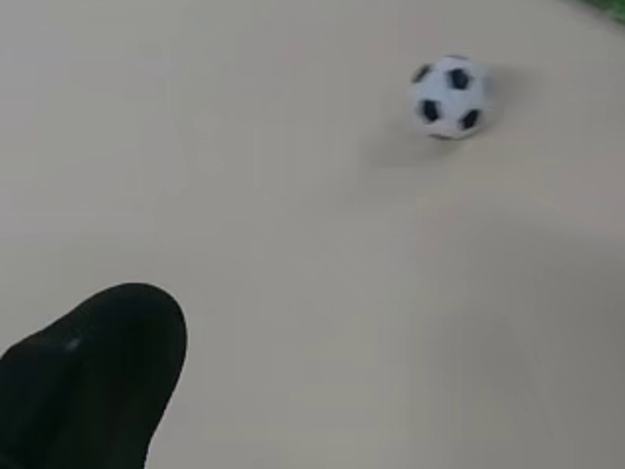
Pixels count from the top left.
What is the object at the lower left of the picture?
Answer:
It is a dark, rounded shape that appears to be part of the gripper.
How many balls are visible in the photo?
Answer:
One ball.
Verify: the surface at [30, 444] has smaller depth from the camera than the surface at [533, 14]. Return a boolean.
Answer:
True
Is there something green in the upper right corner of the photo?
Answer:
Yes, a small green area is visible in the upper right corner.
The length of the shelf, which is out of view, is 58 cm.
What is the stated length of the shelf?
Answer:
58 cm.
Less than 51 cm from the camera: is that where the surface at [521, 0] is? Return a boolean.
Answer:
True
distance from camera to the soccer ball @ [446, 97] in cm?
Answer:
Roughly 22.3 cm
